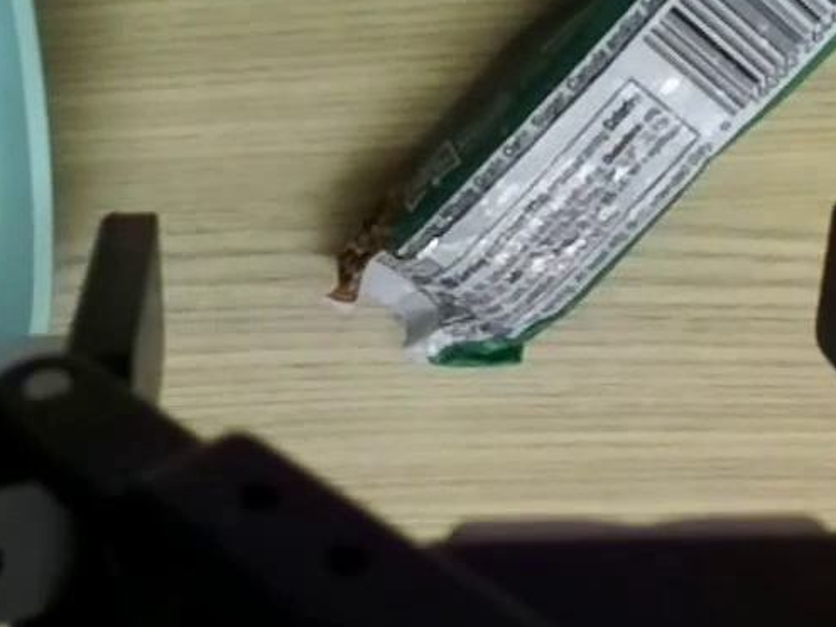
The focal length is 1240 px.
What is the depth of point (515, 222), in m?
0.230
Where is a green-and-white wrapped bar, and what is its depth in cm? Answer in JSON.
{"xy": [640, 87], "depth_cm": 22.1}
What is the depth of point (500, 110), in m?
0.233
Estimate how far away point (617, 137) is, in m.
0.224
